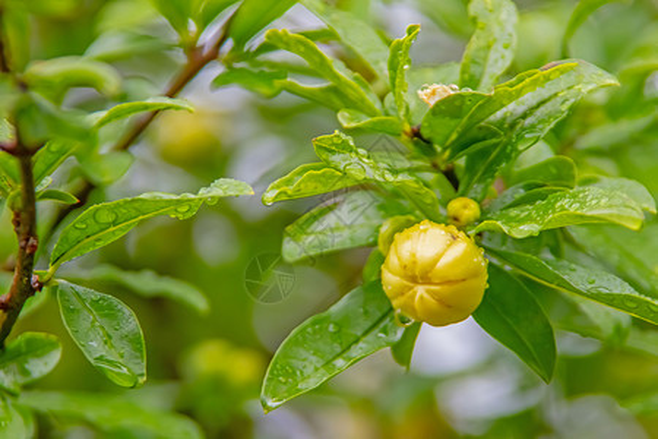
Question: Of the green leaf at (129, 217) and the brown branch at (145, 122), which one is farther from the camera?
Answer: The brown branch

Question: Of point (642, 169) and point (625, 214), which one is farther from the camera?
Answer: Point (642, 169)

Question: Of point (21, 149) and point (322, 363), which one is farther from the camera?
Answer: Point (322, 363)

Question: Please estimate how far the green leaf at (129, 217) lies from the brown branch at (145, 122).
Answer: 7.7 centimetres

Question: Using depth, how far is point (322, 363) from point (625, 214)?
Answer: 7.2 centimetres

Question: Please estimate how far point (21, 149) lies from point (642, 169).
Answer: 18.6 centimetres

